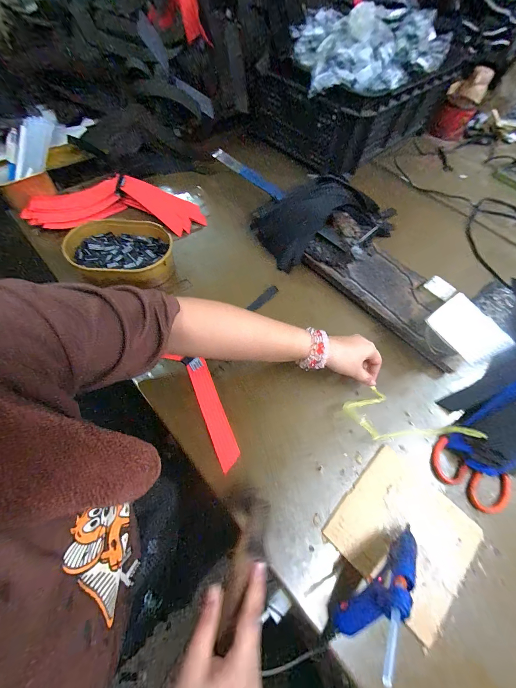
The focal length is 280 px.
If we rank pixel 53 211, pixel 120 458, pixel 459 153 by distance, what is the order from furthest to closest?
pixel 459 153 > pixel 53 211 > pixel 120 458

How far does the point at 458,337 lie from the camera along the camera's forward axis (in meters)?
0.416

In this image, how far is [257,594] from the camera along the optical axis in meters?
0.262

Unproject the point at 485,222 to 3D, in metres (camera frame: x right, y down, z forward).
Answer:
(0.554, -0.296, 0.676)

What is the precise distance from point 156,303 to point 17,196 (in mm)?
533

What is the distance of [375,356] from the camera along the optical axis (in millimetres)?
418

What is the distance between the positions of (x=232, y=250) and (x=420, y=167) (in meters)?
0.639

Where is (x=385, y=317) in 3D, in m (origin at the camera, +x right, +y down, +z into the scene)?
(0.237, -0.049, 0.517)

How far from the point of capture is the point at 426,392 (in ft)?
1.555

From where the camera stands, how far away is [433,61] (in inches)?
24.88

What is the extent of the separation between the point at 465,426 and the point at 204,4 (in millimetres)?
966

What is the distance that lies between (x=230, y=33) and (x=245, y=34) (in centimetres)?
4.1

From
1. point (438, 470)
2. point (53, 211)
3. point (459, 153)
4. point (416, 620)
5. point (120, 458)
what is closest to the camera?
point (120, 458)

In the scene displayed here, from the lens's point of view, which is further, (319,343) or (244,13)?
(244,13)

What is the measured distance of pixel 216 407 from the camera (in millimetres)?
439

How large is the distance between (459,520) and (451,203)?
71.2 cm

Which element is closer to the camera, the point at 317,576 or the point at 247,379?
the point at 317,576

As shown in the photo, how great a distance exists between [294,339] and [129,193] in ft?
1.730

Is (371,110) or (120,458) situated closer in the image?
(120,458)

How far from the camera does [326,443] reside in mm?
428

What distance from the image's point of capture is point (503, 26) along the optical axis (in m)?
0.855

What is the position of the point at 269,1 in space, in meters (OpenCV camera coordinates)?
(0.028, -0.812, 0.658)

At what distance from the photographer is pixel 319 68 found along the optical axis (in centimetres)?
56.3
